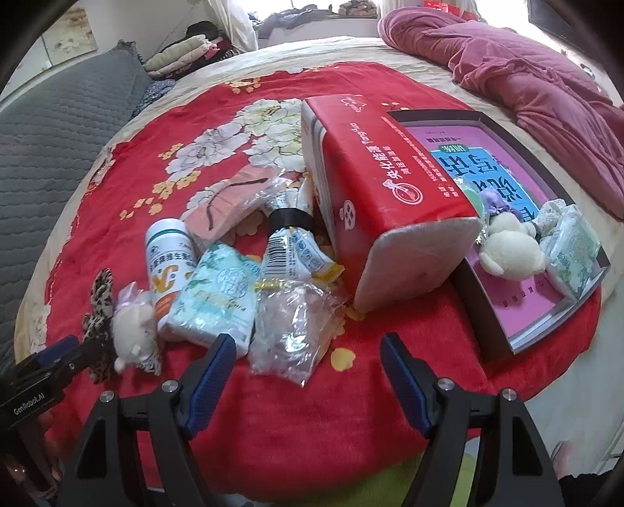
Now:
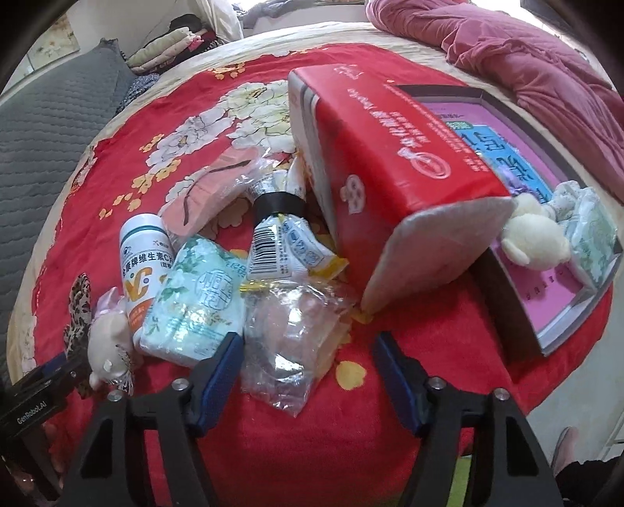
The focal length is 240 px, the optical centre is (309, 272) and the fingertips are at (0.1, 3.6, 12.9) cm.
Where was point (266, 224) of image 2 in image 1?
[279, 234]
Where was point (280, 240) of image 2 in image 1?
[290, 248]
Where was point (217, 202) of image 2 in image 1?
[239, 213]
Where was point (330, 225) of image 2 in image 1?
[332, 238]
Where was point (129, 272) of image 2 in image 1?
[156, 268]
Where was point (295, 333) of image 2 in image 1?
[300, 322]
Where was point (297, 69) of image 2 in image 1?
[310, 98]
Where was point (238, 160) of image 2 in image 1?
[256, 177]
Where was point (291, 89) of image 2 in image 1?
[304, 117]
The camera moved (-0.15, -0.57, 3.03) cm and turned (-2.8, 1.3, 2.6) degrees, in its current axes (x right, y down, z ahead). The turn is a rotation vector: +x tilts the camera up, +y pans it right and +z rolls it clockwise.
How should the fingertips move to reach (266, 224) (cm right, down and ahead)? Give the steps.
Match in image 1: (279, 234)
Lens distortion: small
Corrected for the turn = (279, 234) rotated by (2.8, -1.3, -2.6) degrees = (271, 223)
Shift in x = 271 - 266 = 5 px, too small to triangulate
Estimated depth: about 14.2 cm
Right of the camera: about -2.6 cm
Down from the camera: about -3.0 cm
From the fingertips = (right, down, depth) - fingertips = (-2.6, -3.0, 14.2) - (0.1, 3.6, 12.9) = (-2.7, -6.6, 1.3) cm
Is that point where the fingertips would close? no
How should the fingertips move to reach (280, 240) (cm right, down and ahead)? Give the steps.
Match in image 1: (290, 248)
Lens distortion: small
Corrected for the turn = (290, 248) rotated by (2.8, -1.3, -2.6) degrees = (283, 237)
Shift in x = 283 - 280 = 3 px, too small to triangulate
Estimated depth: about 13.7 cm
Right of the camera = (x - centre x) * depth / focal length = (280 - 309) * 13.7 / 240 = -1.7 cm
Down from the camera = (y - centre y) * depth / focal length = (240 - 272) * 13.7 / 240 = -1.8 cm
From the fingertips = (right, down, depth) - fingertips = (-1.7, -1.8, 13.7) - (0.1, 3.6, 12.9) = (-1.8, -5.4, 0.8) cm
Is that point where the fingertips would close? no
